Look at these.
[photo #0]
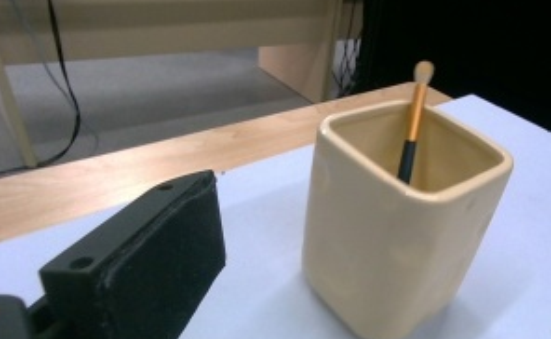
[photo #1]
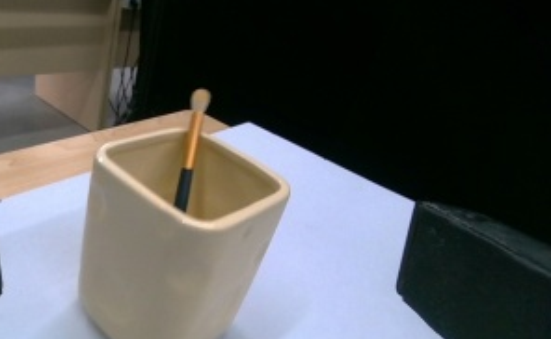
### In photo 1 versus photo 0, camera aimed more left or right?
right

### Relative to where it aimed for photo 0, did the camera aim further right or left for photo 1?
right

